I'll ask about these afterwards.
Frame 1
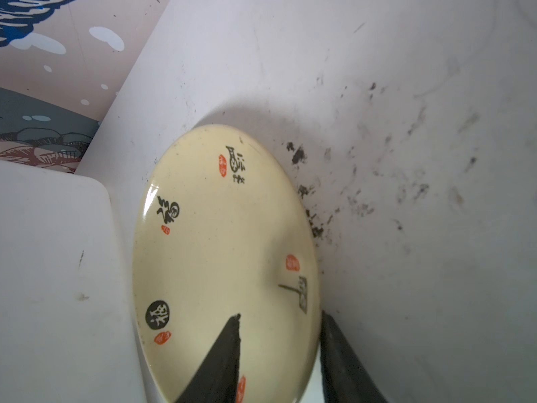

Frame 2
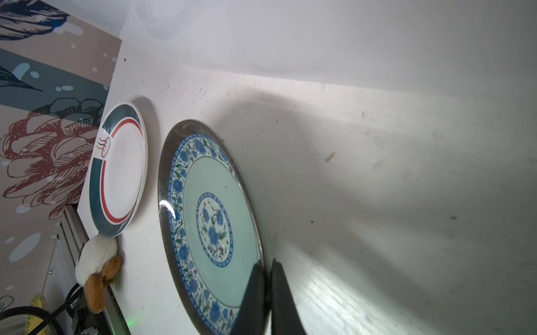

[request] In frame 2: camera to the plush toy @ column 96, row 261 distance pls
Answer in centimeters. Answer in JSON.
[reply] {"value_cm": 24.9}
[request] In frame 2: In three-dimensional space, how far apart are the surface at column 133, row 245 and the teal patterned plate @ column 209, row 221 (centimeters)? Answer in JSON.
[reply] {"value_cm": 18.2}
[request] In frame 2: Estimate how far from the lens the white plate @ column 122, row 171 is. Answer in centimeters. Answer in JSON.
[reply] {"value_cm": 28.5}
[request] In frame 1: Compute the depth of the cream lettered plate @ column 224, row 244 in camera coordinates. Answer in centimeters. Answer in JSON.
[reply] {"value_cm": 13.2}
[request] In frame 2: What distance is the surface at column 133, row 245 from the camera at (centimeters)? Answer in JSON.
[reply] {"value_cm": 25.6}
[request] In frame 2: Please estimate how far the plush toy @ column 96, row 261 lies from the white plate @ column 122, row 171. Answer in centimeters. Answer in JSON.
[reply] {"value_cm": 11.7}
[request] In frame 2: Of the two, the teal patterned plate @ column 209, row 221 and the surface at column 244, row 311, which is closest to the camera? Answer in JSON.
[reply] {"value": "surface at column 244, row 311"}
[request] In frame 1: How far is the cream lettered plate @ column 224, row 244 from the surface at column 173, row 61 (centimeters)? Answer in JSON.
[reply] {"value_cm": 15.2}
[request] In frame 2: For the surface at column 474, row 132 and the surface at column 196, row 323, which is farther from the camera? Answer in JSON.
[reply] {"value": "surface at column 196, row 323"}
